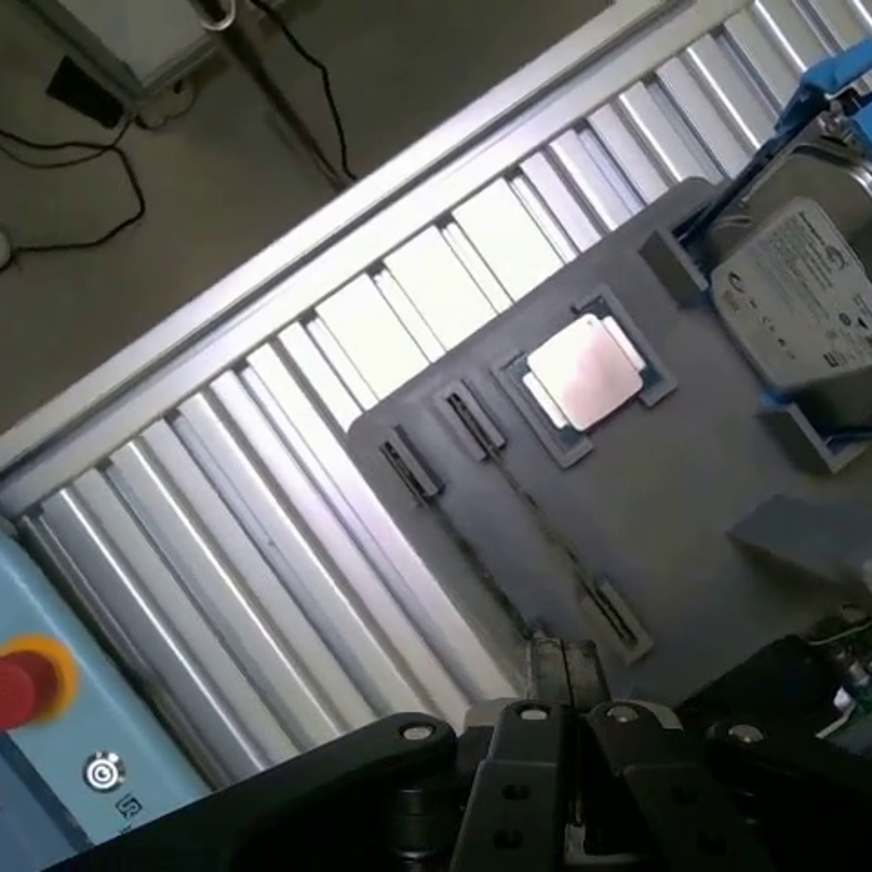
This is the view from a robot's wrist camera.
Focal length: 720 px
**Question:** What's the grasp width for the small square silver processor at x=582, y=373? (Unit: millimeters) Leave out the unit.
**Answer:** 49

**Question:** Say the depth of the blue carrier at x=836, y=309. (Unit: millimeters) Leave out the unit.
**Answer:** 236

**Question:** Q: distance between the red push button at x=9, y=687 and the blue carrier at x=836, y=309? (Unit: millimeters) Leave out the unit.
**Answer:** 342

